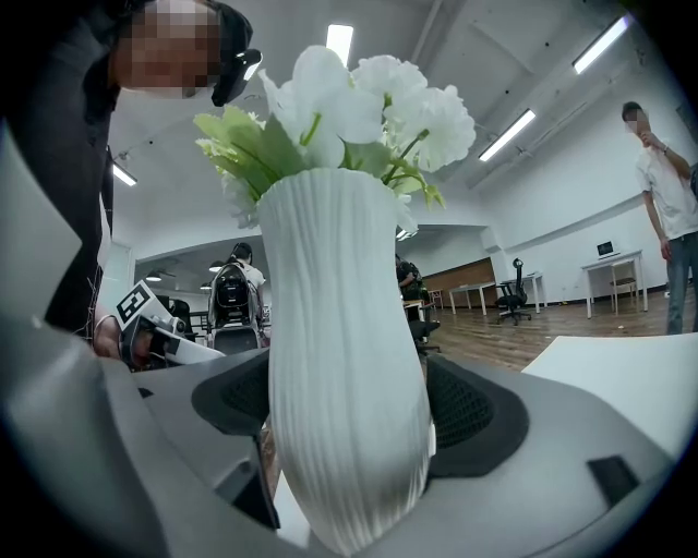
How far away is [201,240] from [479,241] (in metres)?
6.562

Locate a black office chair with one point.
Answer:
(514, 301)

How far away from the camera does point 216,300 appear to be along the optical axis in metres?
1.000

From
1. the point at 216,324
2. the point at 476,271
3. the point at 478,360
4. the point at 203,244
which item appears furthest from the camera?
the point at 476,271

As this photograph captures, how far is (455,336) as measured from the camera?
249.8 cm

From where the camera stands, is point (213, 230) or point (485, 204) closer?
point (213, 230)

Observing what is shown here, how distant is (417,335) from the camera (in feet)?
5.807

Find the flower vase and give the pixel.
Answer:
(344, 328)

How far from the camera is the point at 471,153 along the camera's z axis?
91.76 inches

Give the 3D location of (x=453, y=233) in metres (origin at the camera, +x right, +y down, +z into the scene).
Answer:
(3.352, -1.316, 4.706)

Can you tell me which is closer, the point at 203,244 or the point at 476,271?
the point at 203,244

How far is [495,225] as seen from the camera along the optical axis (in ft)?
10.485

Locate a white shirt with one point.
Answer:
[668,207]

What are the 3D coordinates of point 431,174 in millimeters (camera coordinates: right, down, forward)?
(1956, -2373, 3324)

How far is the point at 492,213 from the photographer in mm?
3203

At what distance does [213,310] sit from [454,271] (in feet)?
20.102

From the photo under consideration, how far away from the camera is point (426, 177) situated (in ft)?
10.867

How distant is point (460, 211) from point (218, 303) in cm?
458.6

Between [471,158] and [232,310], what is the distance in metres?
4.494

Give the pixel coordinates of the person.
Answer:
(65, 197)

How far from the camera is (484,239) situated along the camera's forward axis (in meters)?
3.522

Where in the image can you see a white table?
[633,381]

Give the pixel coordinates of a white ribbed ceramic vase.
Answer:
(344, 359)
